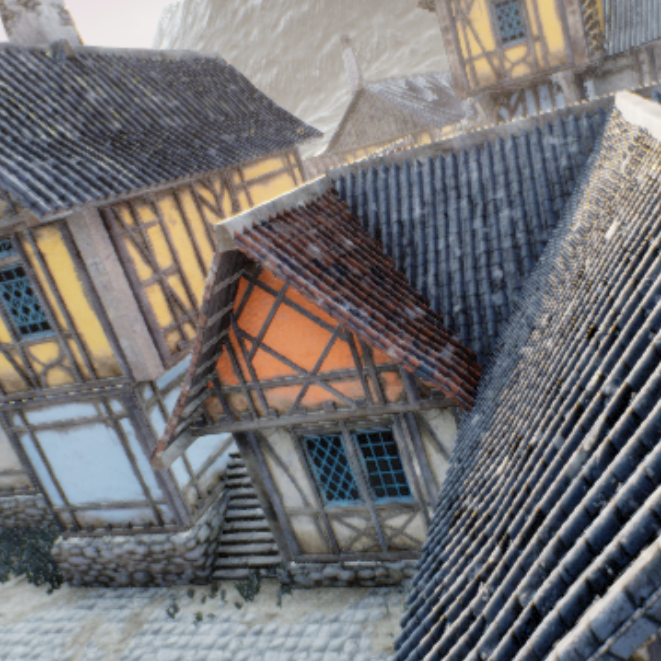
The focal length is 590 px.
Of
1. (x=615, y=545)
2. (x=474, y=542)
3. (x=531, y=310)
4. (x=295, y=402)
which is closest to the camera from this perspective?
(x=615, y=545)

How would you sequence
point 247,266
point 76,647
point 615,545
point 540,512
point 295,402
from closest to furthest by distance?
1. point 615,545
2. point 540,512
3. point 247,266
4. point 295,402
5. point 76,647

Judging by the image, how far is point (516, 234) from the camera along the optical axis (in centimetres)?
786

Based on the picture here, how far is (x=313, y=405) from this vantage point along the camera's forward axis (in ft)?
27.7

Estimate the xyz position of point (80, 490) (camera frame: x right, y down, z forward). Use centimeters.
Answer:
(-460, 294, 1216)

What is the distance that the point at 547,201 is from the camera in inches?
303

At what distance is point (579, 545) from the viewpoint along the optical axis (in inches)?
85.5

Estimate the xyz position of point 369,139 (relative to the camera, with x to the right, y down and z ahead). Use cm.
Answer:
(213, -1018, 3034)

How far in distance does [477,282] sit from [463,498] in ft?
12.7

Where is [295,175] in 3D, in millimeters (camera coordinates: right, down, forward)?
(-868, -4201, 15769)

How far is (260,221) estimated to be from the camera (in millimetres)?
7446

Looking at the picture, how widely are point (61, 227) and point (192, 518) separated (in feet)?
18.5

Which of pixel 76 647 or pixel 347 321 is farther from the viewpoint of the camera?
pixel 76 647

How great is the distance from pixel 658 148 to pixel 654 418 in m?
2.73

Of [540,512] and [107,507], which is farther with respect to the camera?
[107,507]

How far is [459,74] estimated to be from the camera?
17.4 metres

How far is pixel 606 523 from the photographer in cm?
207

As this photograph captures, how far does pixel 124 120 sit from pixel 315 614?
31.2ft

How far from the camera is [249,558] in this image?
1149 cm

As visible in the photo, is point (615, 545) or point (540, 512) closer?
point (615, 545)

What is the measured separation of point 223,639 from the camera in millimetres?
10168

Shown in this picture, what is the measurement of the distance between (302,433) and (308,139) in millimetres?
9477

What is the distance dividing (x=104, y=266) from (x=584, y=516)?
8977mm
